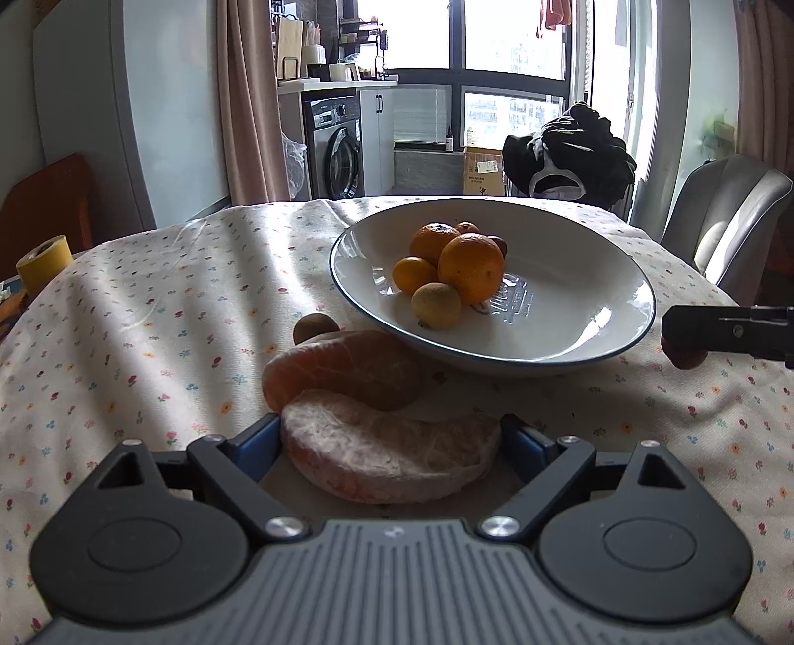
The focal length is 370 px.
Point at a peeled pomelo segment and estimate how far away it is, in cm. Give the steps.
Position in the image: (367, 366)
Endpoints: (263, 371), (420, 369)
Size in the image = sqrt((420 - 263)**2 + (371 - 369)**2) = 157 px
True size ~ 7.3 cm
Depth = focal length * true size / size in the image = 370 * 7.3 / 157 = 17.2 cm
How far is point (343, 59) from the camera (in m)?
2.15
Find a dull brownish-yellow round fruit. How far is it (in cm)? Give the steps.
Position in the image: (434, 303)
Endpoints: (412, 299), (460, 311)
Size in the image = sqrt((460 - 412)**2 + (311 - 299)**2) = 49 px
True size ~ 2.8 cm
Depth = focal length * true size / size in the image = 370 * 2.8 / 49 = 21.1 cm
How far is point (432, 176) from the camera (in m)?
2.55
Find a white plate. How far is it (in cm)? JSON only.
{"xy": [571, 303], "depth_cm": 23.4}
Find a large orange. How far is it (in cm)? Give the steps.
Position in the image: (472, 260)
Endpoints: (448, 242), (496, 291)
Size in the image = sqrt((496 - 448)**2 + (291 - 242)**2) = 69 px
True size ~ 4.1 cm
Depth = focal length * true size / size in the image = 370 * 4.1 / 69 = 22.0 cm
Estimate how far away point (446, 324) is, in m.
0.20
